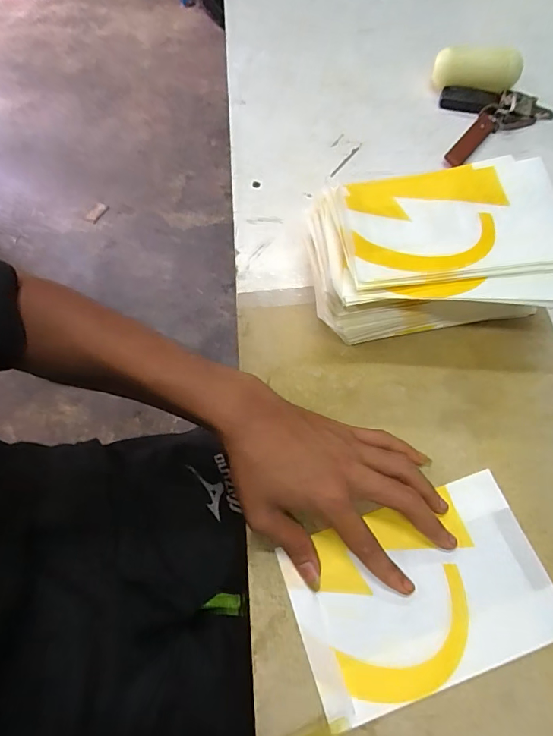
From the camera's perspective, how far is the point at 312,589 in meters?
0.290

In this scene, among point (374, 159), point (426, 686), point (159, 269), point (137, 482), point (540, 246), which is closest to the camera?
point (426, 686)

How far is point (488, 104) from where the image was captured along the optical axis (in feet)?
1.558

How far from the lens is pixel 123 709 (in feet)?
1.086

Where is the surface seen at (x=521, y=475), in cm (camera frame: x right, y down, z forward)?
(18.7, 8.2, 31.6)

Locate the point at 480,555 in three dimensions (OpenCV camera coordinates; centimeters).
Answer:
(14.5, 13.4, 29.3)

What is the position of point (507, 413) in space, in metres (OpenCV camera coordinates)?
(0.188, 0.037, 0.337)

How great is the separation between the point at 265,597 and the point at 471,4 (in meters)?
0.808

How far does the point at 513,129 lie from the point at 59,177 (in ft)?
5.719

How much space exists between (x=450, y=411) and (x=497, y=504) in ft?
0.254

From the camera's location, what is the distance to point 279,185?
18.89 inches

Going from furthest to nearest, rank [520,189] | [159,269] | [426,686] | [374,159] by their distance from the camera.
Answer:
[159,269], [374,159], [520,189], [426,686]

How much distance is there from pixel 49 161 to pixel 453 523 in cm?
206.2

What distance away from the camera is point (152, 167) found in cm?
163.1

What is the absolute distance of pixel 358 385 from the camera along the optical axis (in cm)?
35.9

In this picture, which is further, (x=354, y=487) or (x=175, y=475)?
(x=175, y=475)

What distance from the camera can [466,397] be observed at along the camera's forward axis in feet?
1.134

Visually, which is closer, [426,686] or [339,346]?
[426,686]

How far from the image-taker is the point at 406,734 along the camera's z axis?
25.4cm

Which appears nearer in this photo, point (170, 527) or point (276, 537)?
point (276, 537)

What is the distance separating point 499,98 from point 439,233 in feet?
0.916

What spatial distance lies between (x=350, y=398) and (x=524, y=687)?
222 millimetres

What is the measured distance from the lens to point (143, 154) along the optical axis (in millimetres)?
1670
